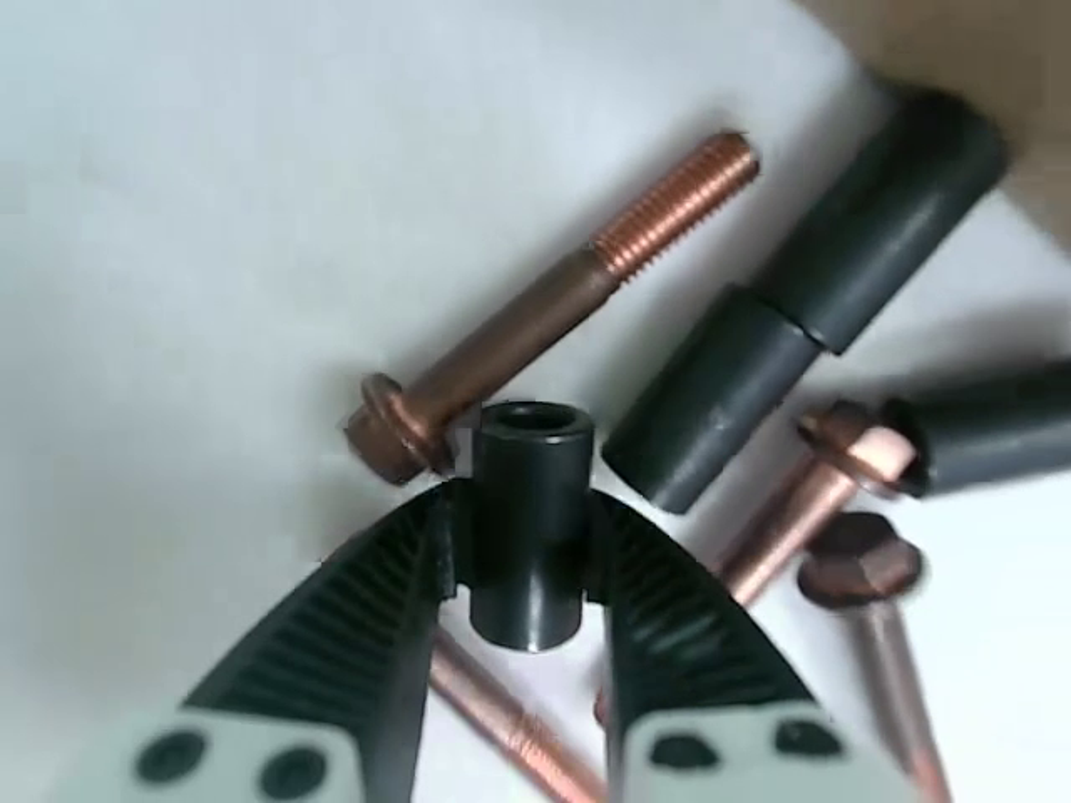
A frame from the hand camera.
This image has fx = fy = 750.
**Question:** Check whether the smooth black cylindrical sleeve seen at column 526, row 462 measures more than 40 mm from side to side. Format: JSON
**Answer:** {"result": false}

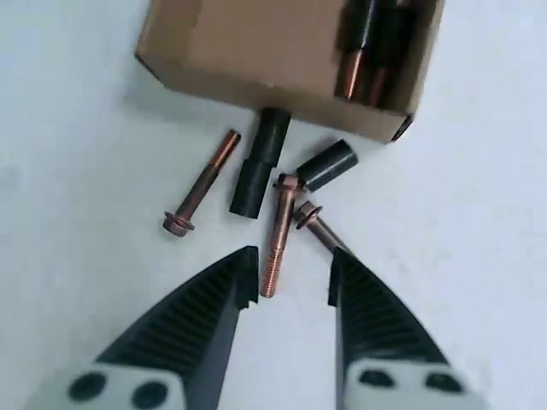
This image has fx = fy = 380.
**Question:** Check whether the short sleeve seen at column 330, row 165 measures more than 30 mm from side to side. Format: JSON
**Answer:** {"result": false}

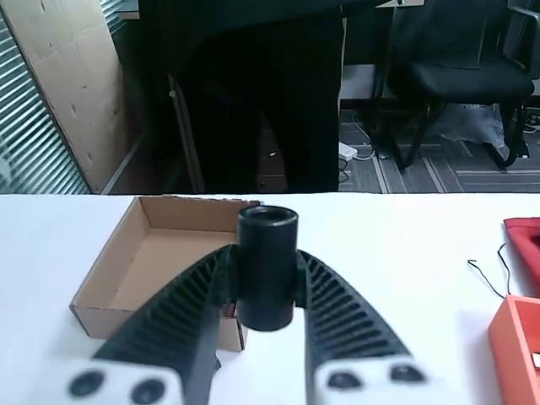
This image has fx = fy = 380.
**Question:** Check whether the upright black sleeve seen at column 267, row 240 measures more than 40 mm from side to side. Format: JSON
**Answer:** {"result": false}

